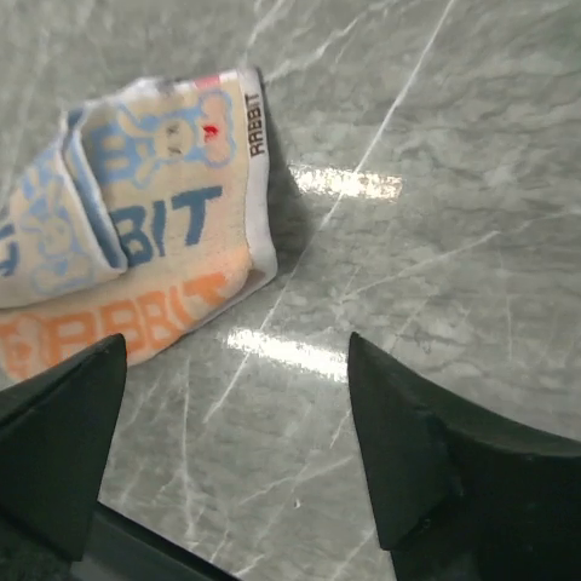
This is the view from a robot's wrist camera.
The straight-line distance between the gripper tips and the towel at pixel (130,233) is 7.6 inches.
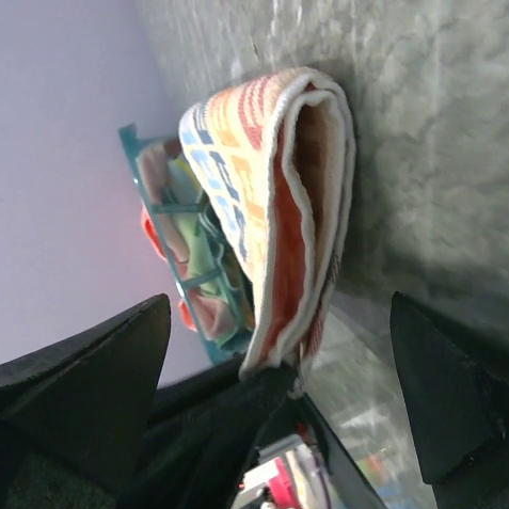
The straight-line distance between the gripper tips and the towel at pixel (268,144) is 2.2 inches.
